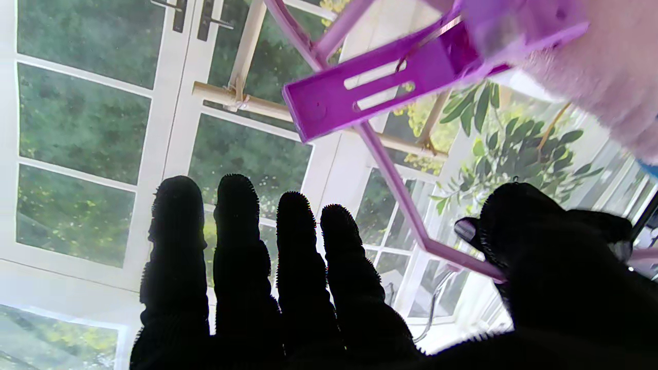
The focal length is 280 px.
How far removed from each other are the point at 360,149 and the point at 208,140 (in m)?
0.303

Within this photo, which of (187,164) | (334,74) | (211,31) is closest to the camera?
(334,74)

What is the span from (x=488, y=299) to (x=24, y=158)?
1118mm

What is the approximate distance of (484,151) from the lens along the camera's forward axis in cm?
64.7

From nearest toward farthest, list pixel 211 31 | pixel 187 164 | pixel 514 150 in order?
pixel 211 31 → pixel 187 164 → pixel 514 150

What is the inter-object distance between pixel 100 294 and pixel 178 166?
32.7cm

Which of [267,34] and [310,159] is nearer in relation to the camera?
[267,34]

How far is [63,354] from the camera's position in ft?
2.012

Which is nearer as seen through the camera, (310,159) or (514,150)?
(310,159)

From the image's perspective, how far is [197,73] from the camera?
19.65 inches

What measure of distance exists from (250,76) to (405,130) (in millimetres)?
328

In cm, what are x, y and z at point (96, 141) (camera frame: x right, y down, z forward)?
(-40.2, -8.2, 50.6)

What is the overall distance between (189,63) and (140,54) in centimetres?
8.1

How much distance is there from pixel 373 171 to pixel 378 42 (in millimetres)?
253

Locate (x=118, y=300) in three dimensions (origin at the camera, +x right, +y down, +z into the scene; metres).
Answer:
(-0.424, 0.243, 0.592)

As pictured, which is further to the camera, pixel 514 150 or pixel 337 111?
pixel 514 150

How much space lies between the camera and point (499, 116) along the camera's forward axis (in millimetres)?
619

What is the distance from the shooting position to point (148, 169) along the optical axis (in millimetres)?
531

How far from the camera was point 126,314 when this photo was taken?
23.77 inches

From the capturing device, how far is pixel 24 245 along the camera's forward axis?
1.751 ft

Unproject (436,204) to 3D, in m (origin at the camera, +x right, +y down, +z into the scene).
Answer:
(0.286, 0.044, 0.678)

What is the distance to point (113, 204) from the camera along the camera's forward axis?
0.540 m

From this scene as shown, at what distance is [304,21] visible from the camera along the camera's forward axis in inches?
19.68
